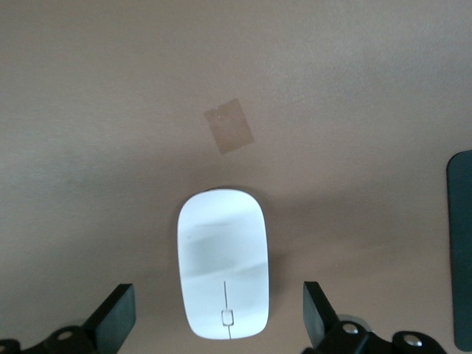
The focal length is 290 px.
the mouse camera depth: 187 millimetres.
